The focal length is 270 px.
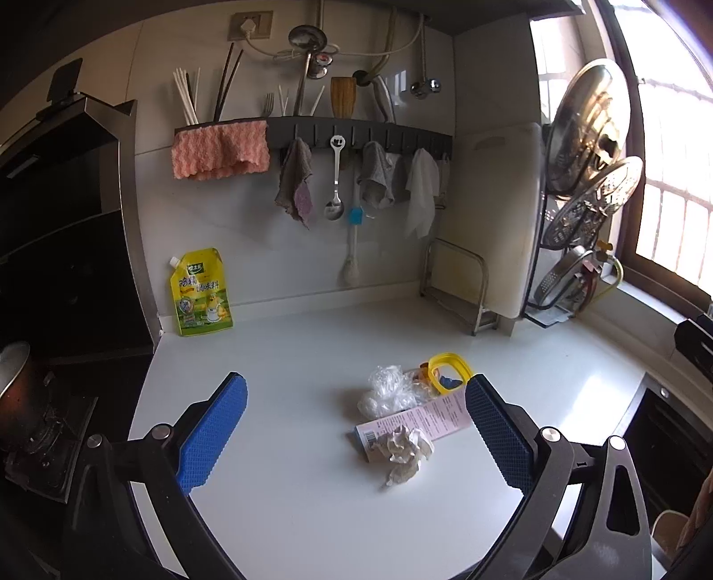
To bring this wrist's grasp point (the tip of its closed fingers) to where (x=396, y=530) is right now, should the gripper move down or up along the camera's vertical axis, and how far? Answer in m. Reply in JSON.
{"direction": "down", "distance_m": 0.206}

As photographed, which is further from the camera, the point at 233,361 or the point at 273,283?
the point at 273,283

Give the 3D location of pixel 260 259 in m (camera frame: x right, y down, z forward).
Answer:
(-0.207, -0.084, 0.557)

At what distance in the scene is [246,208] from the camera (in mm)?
504

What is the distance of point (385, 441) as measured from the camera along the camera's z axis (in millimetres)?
284

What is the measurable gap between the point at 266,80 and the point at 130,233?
40.4 centimetres

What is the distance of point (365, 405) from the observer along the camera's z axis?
1.133 ft

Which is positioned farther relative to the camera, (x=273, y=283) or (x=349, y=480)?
(x=273, y=283)

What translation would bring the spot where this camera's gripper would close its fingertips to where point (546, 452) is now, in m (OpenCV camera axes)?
(0.056, 0.010, -0.074)

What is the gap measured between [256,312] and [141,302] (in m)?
0.265

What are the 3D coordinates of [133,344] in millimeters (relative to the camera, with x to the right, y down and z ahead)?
(-477, 97, 432)

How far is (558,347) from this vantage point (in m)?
0.497

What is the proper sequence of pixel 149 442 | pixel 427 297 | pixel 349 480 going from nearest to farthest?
pixel 149 442 < pixel 349 480 < pixel 427 297

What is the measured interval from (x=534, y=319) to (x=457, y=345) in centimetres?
19.5

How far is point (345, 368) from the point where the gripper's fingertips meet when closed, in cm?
33.8

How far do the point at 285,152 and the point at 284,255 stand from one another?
0.221 metres

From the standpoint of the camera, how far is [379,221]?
0.618 metres

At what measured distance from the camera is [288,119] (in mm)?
416

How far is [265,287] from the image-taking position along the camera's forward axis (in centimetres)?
58.6

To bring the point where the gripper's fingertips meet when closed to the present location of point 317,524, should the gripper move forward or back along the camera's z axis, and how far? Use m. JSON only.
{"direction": "forward", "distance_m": 0.081}

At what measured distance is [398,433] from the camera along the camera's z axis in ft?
0.930

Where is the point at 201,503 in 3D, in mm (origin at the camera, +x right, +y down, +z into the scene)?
(-177, 233, 207)

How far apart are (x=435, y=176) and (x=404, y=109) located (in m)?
0.186

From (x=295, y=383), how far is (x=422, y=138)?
22.06 inches

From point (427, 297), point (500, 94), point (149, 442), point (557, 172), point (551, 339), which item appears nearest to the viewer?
point (149, 442)

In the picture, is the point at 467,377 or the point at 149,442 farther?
the point at 467,377

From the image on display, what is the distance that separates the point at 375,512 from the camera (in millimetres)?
228
